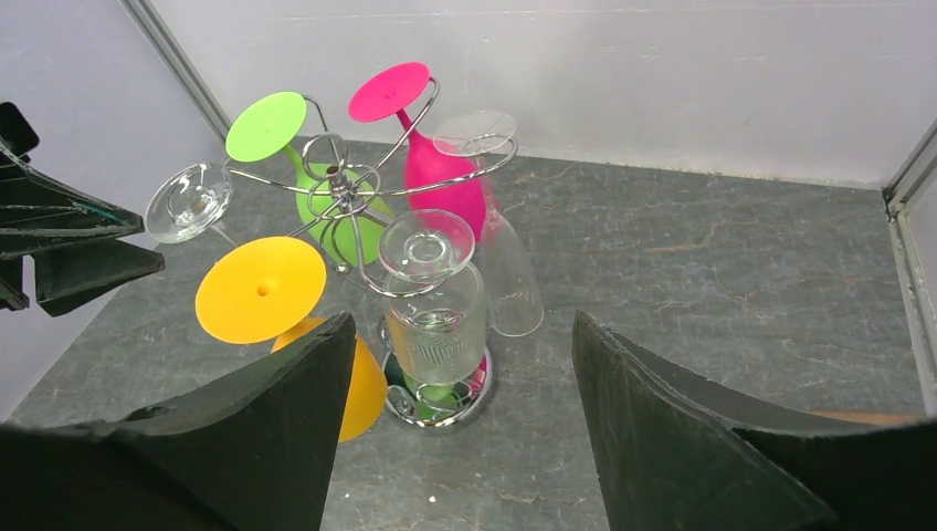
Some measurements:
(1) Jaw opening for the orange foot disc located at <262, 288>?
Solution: 7.4 centimeters
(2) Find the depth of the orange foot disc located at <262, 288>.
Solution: 28.2 centimeters
